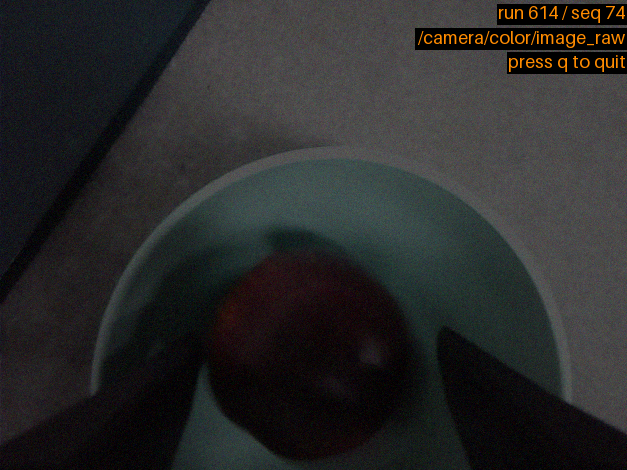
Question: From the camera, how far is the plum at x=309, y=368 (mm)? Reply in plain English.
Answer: In this image, the depth of the plum at x=309, y=368 is roughly 107 mm.

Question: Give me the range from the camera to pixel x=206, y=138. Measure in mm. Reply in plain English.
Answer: Pixel x=206, y=138 lies at roughly 178 mm from the camera.

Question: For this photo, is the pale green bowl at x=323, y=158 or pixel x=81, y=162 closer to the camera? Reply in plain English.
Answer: Of the pale green bowl at x=323, y=158 and pixel x=81, y=162, the lower depth value goes to the pale green bowl at x=323, y=158.

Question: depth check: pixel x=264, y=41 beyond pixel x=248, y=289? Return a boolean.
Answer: True

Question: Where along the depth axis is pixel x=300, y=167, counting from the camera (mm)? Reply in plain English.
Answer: From the lens, pixel x=300, y=167 is about 126 mm away.

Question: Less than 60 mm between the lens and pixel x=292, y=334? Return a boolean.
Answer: False

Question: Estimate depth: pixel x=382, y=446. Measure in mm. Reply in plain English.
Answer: The distance from the camera to pixel x=382, y=446 is 153 mm.

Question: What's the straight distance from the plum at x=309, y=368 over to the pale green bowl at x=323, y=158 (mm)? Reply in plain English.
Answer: Between the plum at x=309, y=368 and the pale green bowl at x=323, y=158, the distance is 56 mm.

